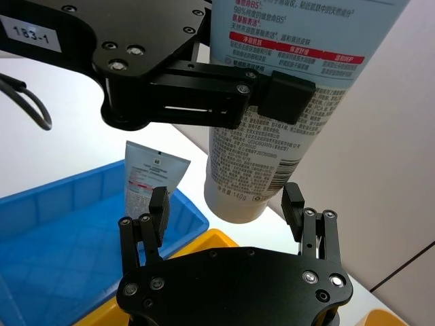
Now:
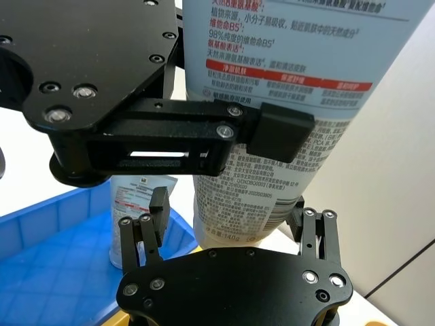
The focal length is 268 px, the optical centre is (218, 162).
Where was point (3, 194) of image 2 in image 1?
[20, 173]
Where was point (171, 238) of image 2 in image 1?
[180, 223]
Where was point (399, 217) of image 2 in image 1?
[409, 212]
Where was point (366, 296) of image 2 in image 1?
[371, 290]
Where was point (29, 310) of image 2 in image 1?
[44, 281]
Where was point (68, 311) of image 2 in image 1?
[79, 285]
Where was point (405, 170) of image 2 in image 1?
[417, 165]
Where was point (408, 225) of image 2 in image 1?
[418, 221]
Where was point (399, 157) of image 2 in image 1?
[412, 152]
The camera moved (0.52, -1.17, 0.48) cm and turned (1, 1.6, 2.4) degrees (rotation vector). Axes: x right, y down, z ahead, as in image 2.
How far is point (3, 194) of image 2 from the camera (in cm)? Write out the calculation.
In image 1: (20, 173)
Lens distortion: small
Without the rotation = (20, 173) rotated by (-1, -1.6, -2.4) degrees = (9, 187)
Disparity in y = 187 − 194 = -7 px, too small to triangulate
Depth by eye ≈ 41.5 cm
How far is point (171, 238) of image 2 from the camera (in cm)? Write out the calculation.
In image 1: (180, 223)
Lens distortion: small
Without the rotation = (180, 223) rotated by (-1, -1.6, -2.4) degrees = (175, 230)
Disparity in y = 230 − 238 = -8 px, too small to triangulate
Depth by eye ≈ 40.1 cm
